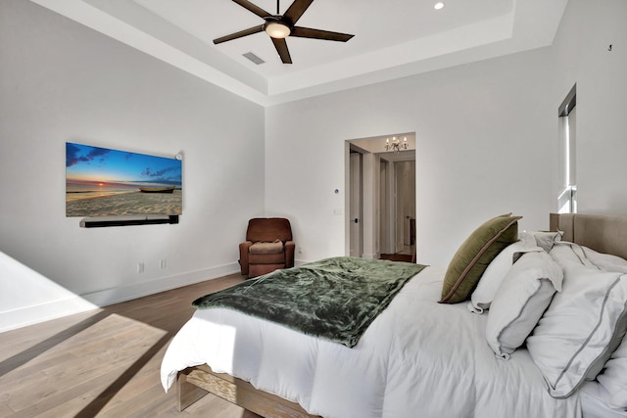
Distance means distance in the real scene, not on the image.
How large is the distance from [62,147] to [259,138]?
9.99ft

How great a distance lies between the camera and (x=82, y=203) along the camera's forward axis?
133 inches

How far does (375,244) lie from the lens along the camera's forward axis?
641cm

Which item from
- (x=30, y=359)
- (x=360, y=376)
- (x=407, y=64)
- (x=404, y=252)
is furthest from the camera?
(x=404, y=252)

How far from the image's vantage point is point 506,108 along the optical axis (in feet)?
12.9

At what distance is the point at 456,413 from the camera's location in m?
1.06

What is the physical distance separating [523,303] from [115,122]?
4.18 meters

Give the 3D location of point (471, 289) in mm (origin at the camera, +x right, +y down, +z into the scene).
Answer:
(816, 414, 1625)

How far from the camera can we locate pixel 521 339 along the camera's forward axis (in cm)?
111

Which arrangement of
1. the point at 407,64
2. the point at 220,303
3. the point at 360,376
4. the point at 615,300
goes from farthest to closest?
the point at 407,64
the point at 220,303
the point at 360,376
the point at 615,300

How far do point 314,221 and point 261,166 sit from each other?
1461mm

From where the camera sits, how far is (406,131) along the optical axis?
4586 mm

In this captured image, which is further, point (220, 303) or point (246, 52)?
point (246, 52)

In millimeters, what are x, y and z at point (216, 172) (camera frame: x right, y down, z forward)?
(-1527, -568, 4938)

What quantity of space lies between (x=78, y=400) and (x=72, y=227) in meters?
2.10

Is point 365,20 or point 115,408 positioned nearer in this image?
point 115,408

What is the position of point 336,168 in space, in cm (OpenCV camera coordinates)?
(38, -66, 515)

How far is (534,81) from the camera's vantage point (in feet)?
12.4

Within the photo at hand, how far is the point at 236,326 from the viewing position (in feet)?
5.13

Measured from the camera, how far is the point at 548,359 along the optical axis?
1.00 metres

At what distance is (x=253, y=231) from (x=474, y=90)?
3788mm

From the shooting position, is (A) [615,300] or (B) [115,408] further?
(B) [115,408]

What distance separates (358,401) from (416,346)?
0.31 meters
